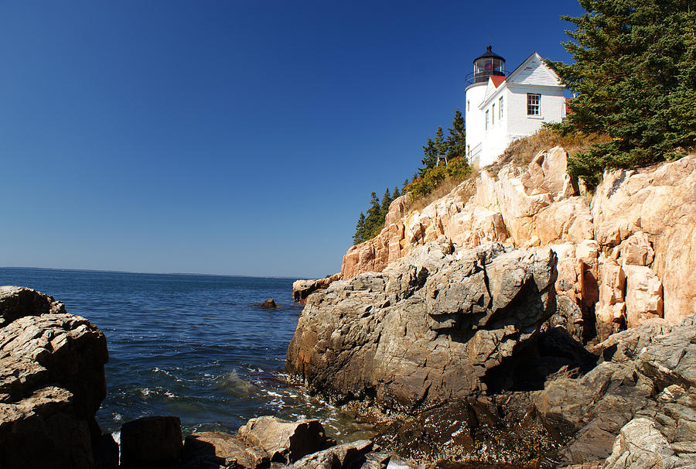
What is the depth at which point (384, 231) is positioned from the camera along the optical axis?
3606 cm

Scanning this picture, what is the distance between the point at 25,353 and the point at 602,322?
52.9 ft

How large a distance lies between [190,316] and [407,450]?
26577mm

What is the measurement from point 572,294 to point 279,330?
56.4ft

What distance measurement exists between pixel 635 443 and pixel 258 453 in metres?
6.57

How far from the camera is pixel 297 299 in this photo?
4775 cm

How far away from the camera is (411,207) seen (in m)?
36.3

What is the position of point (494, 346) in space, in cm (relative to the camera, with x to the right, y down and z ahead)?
(372, 284, 970)

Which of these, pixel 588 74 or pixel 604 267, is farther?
pixel 588 74

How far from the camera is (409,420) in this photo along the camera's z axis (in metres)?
9.34

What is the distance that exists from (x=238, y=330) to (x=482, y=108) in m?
27.9

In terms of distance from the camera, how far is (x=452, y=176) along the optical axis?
33.1 metres

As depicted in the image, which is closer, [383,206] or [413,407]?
[413,407]

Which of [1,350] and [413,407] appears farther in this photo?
[413,407]

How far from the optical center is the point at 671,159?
14016 mm

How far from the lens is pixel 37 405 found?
17.4 ft

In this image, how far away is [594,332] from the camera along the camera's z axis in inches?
553

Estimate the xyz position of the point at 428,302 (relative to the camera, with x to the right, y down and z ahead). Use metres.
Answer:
(2.23, 1.91, 10.63)

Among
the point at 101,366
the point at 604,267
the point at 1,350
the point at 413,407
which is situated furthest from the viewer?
the point at 604,267

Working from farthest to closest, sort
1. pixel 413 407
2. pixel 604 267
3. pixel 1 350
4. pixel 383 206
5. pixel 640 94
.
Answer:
pixel 383 206
pixel 640 94
pixel 604 267
pixel 413 407
pixel 1 350

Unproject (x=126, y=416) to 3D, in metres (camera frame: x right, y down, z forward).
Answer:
(-5.89, 4.84, 10.16)

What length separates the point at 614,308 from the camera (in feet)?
43.6

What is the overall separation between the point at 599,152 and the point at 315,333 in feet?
48.3
